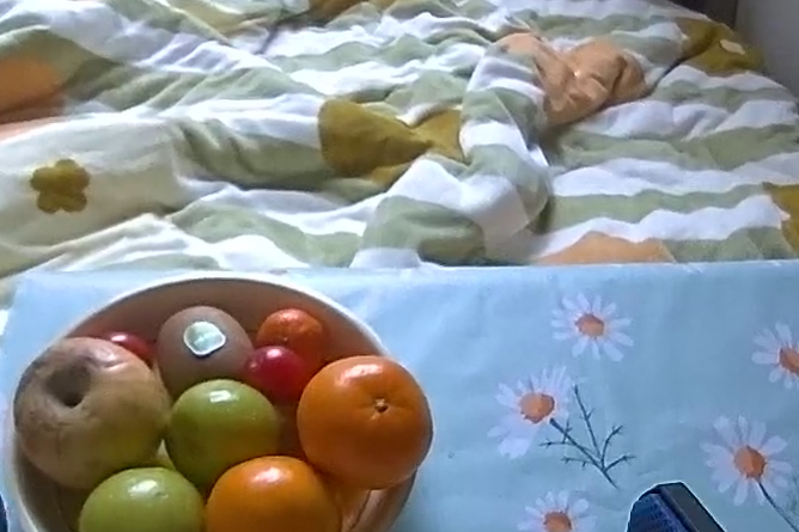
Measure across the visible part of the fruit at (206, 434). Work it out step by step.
Actual size ≈ 5.3 cm
Edge pixels: (167, 453), (272, 403)
Size in pixels = √((272 − 167)² + (453 − 403)²) = 116 px
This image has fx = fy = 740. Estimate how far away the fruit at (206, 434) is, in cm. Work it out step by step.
Distance = focal length × actual size / size in pixels = 740 × 5.3 / 116 = 33.8 cm
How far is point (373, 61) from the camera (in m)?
1.03
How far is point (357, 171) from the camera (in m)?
0.82
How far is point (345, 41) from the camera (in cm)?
108.1
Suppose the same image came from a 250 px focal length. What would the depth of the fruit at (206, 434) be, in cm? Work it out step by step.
Distance = focal length × actual size / size in pixels = 250 × 5.3 / 116 = 11.4 cm
